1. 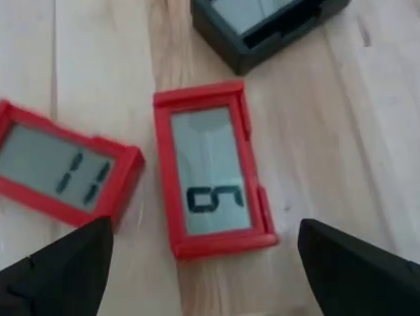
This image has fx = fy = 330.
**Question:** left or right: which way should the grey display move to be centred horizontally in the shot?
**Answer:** right

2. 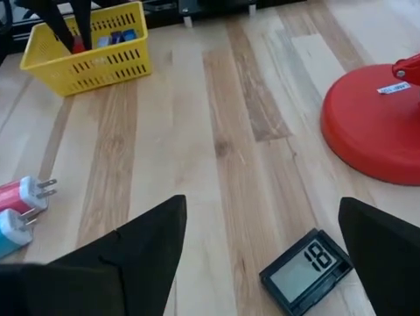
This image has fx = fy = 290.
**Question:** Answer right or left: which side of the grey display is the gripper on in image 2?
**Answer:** left

